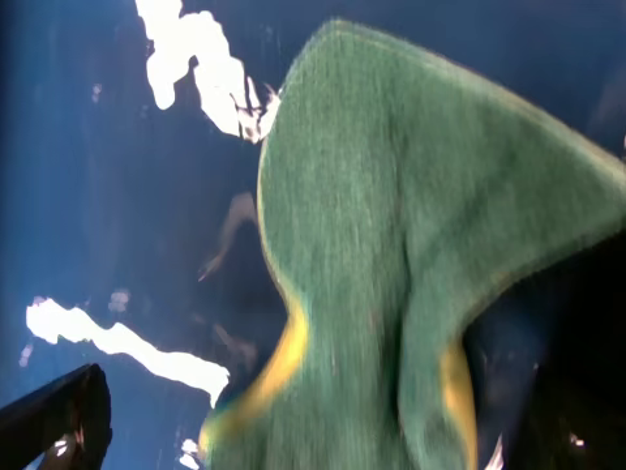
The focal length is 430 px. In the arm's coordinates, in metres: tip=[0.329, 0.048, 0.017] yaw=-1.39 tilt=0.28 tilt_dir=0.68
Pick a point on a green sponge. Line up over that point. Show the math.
Green sponge: pixel (434, 189)
Going straight down, the gripper lands at: (331, 336)
Gap right in the image: about 0.024 m
Gap up in the image: about 0.043 m
Image right, in the arm's axes = (cos(yaw), sin(yaw)) = (cos(-1.39), sin(-1.39)) = (0.180, -0.984)
Image up, in the arm's axes = (-sin(yaw), cos(yaw)) = (0.984, 0.180)
Move = gap right * image right + gap up * image up = 0.024 * (0.180, -0.984) + 0.043 * (0.984, 0.180) = (0.047, -0.016) m
Goal = tip + move = (0.329, 0.048) + (0.047, -0.016) = (0.376, 0.032) m
Distance to move = sqrt(0.047^2 + (-0.016)^2) = 0.050 m
Lined up before the move (within 0.02 m)? 0.050 >= 0.02, so no
